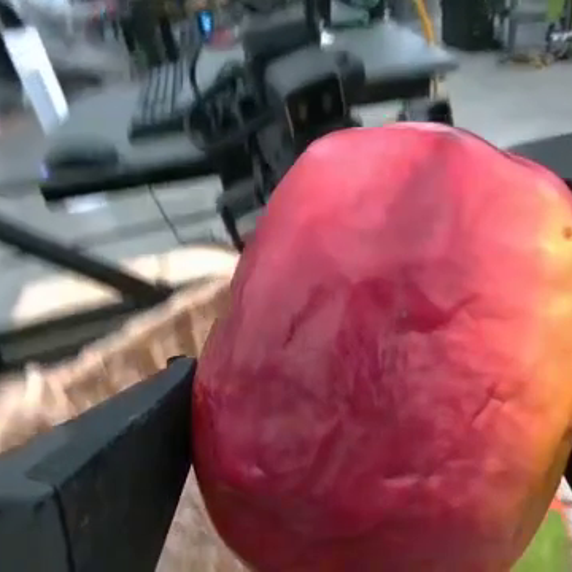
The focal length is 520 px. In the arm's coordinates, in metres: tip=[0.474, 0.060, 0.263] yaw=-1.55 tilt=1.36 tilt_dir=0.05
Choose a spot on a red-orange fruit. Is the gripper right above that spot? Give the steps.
Red-orange fruit: pixel (398, 343)
Where the gripper would land: (378, 377)
Error right in the image ~ 0.004 m
Error up in the image ~ -0.022 m (measured in the arm's xy plane; from this camera angle, the point appears above the landing spot)
Image right, in the arm's axes = (cos(yaw), sin(yaw)) = (cos(-1.55), sin(-1.55)) = (0.021, -1.000)
Image up, in the arm's axes = (-sin(yaw), cos(yaw)) = (1.000, 0.021)
Move = error right * image right + error up * image up = 0.004 * (0.021, -1.000) + (-0.022) * (1.000, 0.021) = (-0.022, -0.004) m
Target = tip + move = (0.474, 0.060) + (-0.022, -0.004) = (0.452, 0.056) m
Distance to move = sqrt((-0.022)**2 + (-0.004)**2) = 0.022 m
Lined up (within 0.02 m)? 0.022 >= 0.02, so no
